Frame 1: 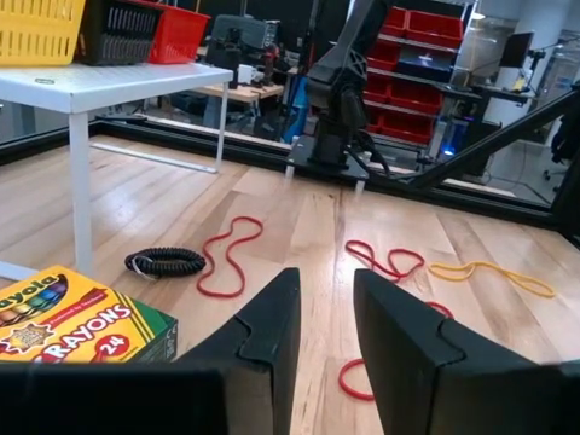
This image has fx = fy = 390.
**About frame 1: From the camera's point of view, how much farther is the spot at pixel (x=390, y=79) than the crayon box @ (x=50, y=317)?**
3.67 m

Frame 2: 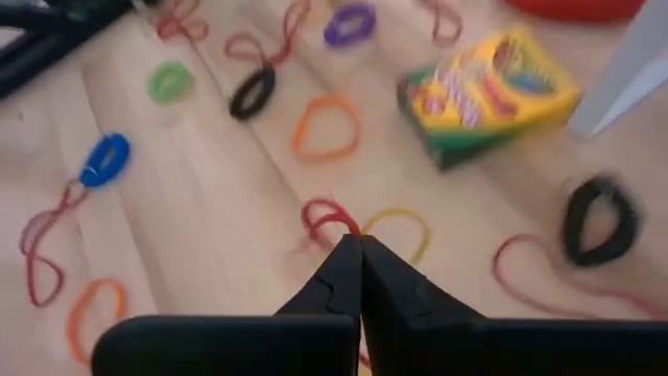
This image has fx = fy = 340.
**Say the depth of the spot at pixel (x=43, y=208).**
0.34 m

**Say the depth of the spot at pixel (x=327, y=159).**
0.27 m

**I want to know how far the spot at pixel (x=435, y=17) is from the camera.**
0.30 m

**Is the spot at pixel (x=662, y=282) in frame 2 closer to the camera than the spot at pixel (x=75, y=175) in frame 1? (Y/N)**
Y

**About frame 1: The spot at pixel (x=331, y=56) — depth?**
0.54 m

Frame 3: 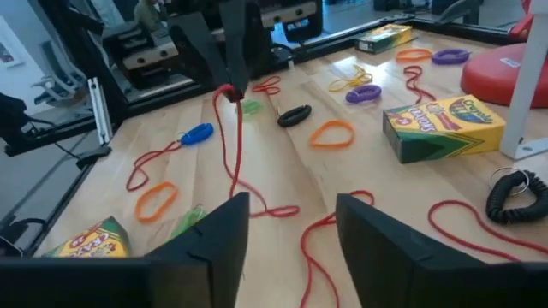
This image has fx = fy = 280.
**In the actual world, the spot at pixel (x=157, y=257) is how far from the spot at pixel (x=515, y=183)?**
0.27 m

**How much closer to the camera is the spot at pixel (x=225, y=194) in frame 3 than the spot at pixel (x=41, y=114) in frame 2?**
0.08 m

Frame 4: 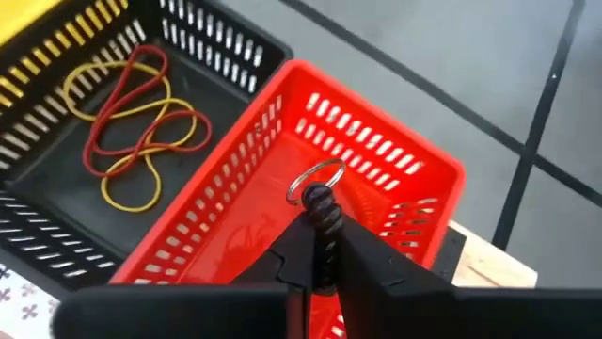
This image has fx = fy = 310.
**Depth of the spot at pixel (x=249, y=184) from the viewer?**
0.19 m

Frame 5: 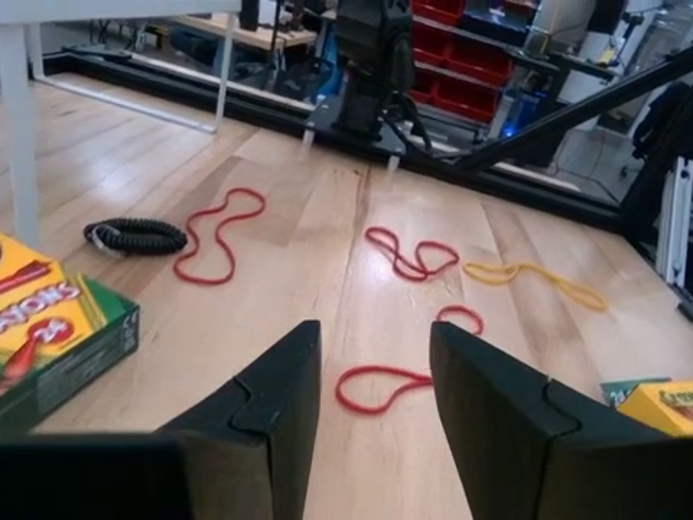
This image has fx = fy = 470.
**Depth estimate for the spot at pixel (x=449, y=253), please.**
0.41 m

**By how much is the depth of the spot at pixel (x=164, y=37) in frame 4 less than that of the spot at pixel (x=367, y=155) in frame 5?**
0.36 m

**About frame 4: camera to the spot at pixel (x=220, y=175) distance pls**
0.16 m

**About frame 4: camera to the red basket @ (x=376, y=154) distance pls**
0.19 m

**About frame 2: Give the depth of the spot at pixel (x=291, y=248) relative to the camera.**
0.25 m

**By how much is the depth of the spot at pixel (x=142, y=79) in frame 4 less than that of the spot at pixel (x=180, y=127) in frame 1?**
0.46 m

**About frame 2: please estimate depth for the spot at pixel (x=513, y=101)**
0.22 m

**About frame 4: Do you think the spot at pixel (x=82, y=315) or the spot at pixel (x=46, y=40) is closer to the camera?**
the spot at pixel (x=82, y=315)

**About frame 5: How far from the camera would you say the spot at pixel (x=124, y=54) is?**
0.62 m

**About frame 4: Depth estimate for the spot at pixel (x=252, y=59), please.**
0.18 m

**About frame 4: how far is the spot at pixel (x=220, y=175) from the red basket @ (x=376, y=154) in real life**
0.09 m

